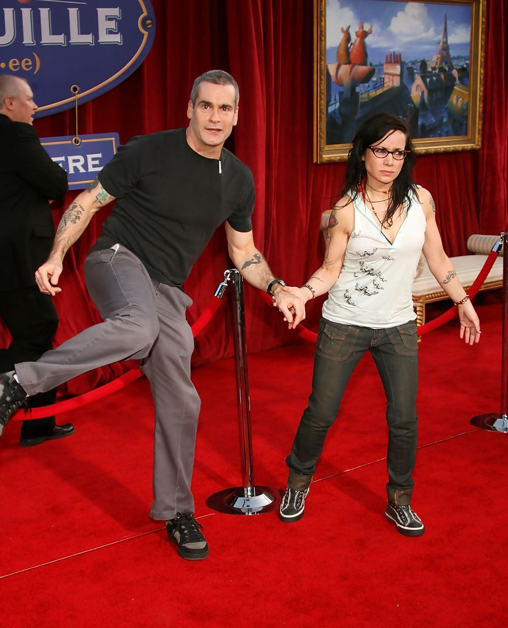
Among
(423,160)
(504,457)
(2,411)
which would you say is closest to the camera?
(2,411)

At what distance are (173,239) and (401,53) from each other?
431cm

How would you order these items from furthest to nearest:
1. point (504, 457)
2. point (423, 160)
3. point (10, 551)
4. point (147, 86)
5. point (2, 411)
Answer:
point (423, 160) → point (147, 86) → point (504, 457) → point (10, 551) → point (2, 411)

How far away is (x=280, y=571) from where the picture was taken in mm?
3062

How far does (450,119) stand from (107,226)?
15.9ft

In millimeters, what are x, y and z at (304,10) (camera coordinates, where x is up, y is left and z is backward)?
(2275, -374, -5961)

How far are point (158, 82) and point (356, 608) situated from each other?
3.73m

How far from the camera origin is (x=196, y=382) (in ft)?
17.9

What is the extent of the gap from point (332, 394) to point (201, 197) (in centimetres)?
95

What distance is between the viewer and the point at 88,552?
3.23 metres

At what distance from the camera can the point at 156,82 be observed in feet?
17.4

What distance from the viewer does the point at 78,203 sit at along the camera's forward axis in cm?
312

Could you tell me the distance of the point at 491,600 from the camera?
2846mm

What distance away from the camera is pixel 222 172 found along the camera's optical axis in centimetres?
321

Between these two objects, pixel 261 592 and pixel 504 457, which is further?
pixel 504 457

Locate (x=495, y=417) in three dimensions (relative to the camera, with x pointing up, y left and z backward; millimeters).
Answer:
(-595, -1389, -4582)

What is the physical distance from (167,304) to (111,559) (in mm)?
1044

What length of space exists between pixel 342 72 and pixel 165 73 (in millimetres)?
1602

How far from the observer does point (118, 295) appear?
2.92 metres

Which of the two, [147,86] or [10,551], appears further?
[147,86]

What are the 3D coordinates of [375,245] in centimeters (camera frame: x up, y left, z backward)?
(26, -46, -306)

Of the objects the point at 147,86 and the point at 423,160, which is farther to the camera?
the point at 423,160

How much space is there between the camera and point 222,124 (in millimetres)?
3072
